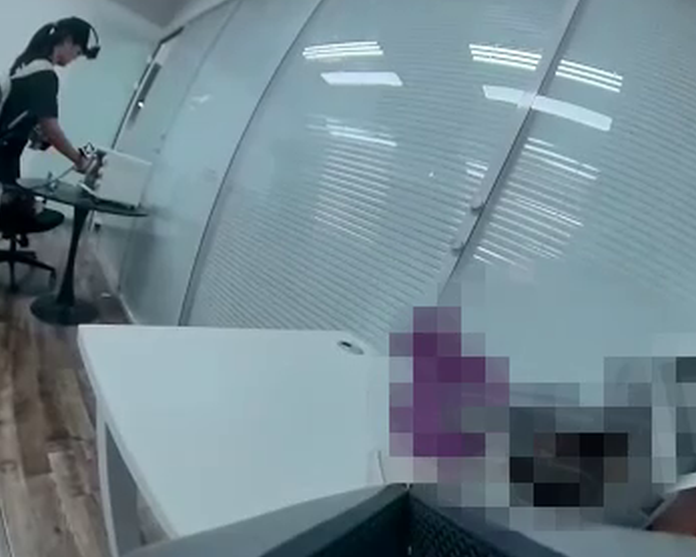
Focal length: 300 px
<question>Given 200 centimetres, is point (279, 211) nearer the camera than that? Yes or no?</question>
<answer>yes</answer>
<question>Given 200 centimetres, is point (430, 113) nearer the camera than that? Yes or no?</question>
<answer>yes</answer>
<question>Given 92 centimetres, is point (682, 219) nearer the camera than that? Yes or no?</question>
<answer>yes</answer>
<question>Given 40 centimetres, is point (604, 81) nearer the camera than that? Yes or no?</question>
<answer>no</answer>
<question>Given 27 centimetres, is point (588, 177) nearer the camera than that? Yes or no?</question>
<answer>no</answer>
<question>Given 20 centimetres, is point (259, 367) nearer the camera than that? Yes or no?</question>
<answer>no</answer>
